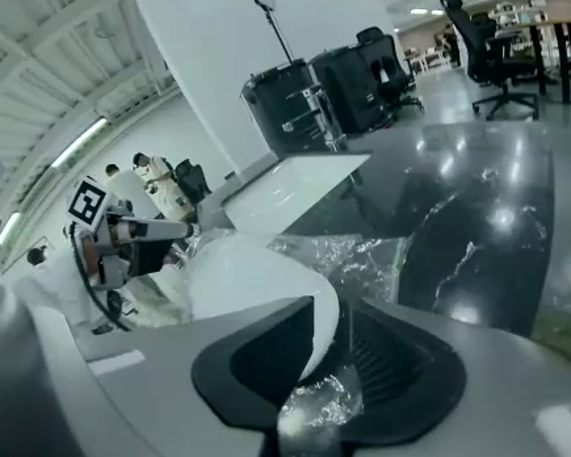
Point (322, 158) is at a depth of 51.4 cm.
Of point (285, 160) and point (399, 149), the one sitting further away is point (285, 160).
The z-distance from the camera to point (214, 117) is 110.8 cm.
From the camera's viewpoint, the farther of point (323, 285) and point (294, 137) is point (294, 137).
